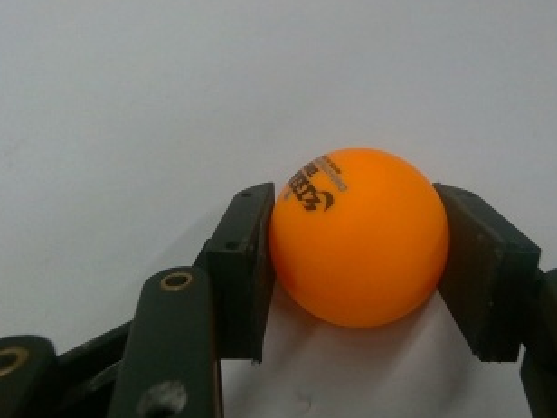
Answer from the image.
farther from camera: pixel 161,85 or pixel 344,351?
Pixel 161,85
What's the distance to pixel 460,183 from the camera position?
Approximately 0.120 meters
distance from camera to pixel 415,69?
Approximately 0.146 meters
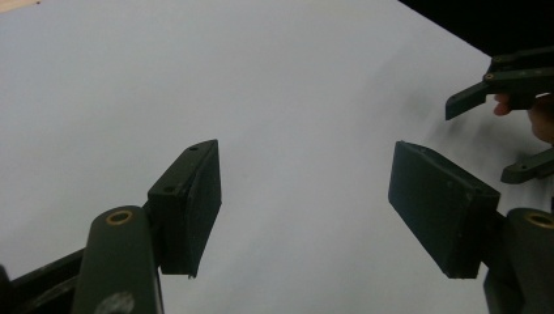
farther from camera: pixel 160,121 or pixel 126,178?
Pixel 160,121
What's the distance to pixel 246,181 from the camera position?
Approximately 0.218 meters
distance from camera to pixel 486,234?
Approximately 0.072 meters
